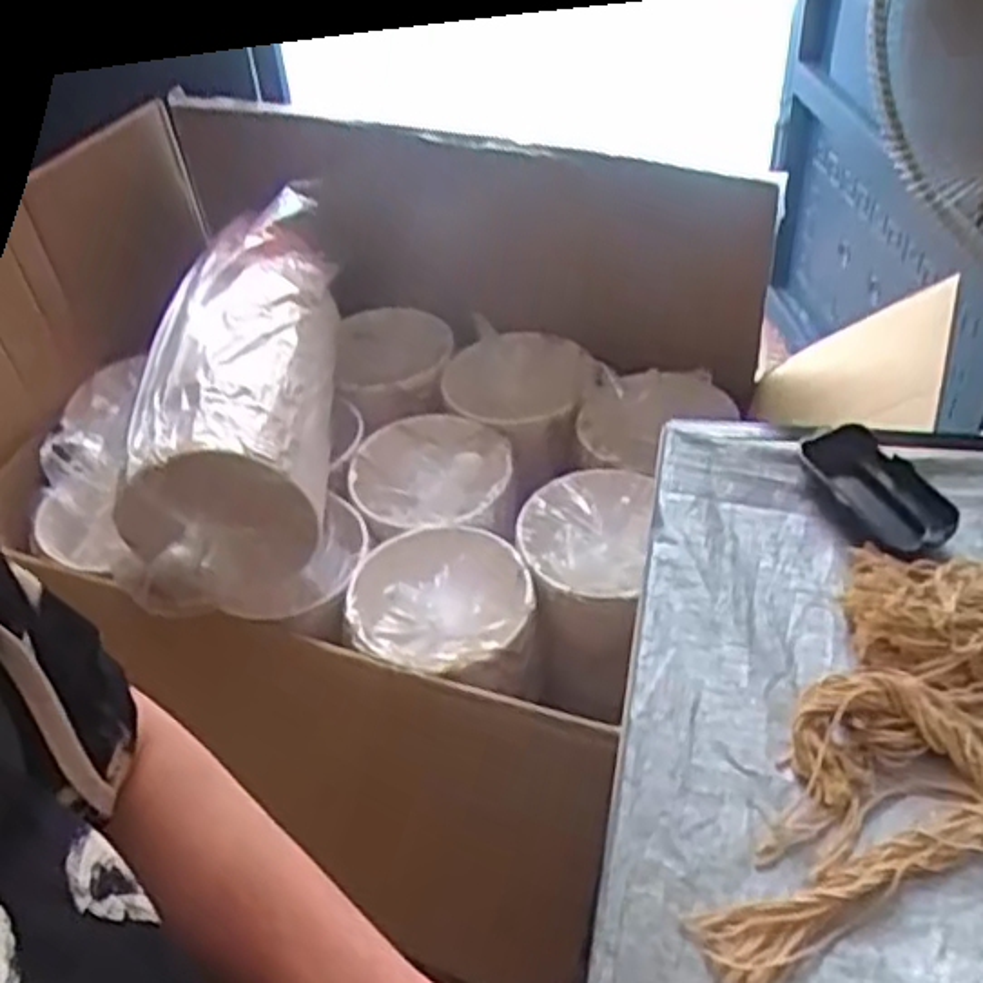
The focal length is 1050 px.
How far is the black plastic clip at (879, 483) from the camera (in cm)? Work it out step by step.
Edge pixels: (819, 434), (939, 550)
Real size ≈ 10.9 cm
Size in pixels = √((939 − 819)² + (550 − 434)²) = 167 px
Depth = focal length × real size ÷ size in pixels = 1050 × 10.9 ÷ 167 = 68.5 cm
